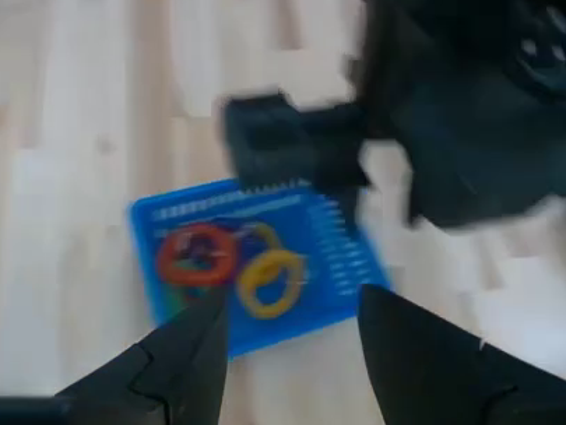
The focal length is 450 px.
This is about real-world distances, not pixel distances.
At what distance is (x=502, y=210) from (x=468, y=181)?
17 millimetres

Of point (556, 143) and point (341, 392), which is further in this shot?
point (341, 392)

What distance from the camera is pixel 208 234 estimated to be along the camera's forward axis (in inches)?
12.96

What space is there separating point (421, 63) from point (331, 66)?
0.292 m

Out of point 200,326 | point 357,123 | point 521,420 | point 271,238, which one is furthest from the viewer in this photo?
point 271,238

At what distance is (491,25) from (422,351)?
0.133 metres

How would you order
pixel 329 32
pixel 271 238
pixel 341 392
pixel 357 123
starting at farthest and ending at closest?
1. pixel 329 32
2. pixel 271 238
3. pixel 341 392
4. pixel 357 123

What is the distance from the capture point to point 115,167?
360 mm

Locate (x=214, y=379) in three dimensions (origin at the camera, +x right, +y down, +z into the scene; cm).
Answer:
(-1.3, 3.1, 8.2)

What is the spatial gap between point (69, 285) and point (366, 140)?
234mm

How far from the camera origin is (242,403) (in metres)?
0.308

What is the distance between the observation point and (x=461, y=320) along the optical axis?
37.0 cm

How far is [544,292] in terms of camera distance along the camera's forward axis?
398mm

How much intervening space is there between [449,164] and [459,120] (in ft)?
0.053

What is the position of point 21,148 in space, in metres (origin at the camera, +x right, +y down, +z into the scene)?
(-0.208, -0.051, 0.349)

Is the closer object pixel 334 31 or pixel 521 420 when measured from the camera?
pixel 521 420

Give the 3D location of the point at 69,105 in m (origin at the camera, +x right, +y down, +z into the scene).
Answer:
(-0.180, -0.090, 0.373)

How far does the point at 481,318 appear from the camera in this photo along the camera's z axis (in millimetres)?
375

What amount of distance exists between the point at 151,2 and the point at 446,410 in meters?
0.463

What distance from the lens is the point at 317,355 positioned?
0.333 m

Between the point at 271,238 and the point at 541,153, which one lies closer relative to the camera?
the point at 541,153

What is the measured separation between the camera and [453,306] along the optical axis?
0.374 m

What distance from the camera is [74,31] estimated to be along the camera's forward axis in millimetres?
405
